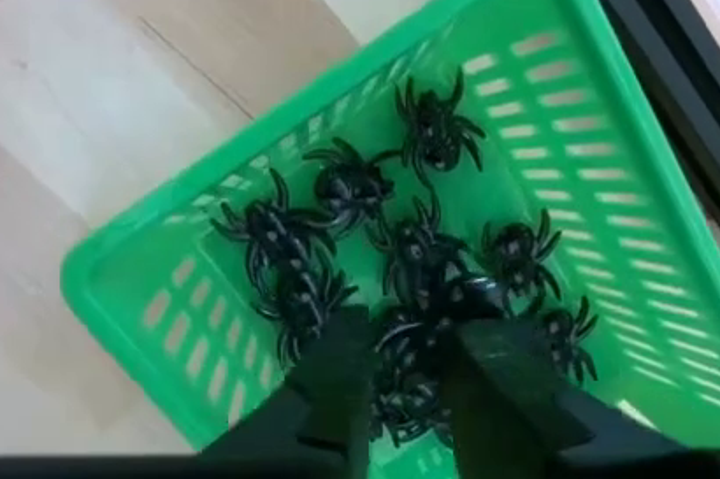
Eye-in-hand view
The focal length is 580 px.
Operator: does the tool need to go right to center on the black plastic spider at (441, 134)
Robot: Yes
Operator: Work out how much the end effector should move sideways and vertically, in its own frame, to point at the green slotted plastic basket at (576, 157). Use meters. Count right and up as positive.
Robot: [0.042, 0.027]
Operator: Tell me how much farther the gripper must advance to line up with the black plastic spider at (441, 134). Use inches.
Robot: 2.6
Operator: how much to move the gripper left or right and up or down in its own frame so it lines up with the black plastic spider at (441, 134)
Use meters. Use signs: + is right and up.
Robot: [0.011, 0.029]
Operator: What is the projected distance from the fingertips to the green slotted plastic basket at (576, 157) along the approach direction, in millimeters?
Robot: 43
